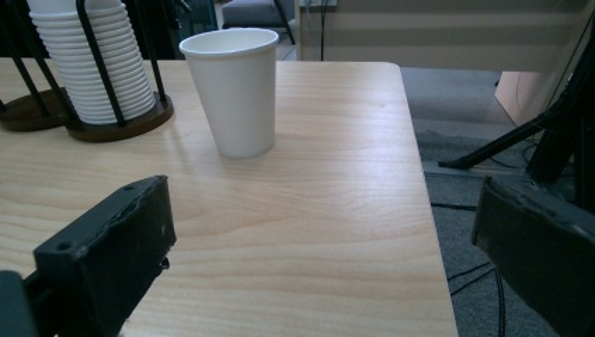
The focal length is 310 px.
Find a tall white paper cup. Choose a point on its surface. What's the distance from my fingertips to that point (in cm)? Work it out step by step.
Where the fingertips would meet: pixel (320, 186), depth: about 11.2 cm
Tall white paper cup: pixel (230, 54), depth: about 20.1 cm
Forward = object depth - fingertip depth = 20.1 - 11.2 = 8.9 cm
Right of the fingertips: about -5.2 cm
Down from the fingertips: about -8.2 cm
Straight-line distance = sqrt(forward^2 + right^2 + down^2) = sqrt(8.9^2 + (-5.2)^2 + (-8.2)^2) = 13.2 cm
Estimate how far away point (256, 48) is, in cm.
20.6
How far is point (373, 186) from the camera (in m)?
0.22
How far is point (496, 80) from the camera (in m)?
2.12
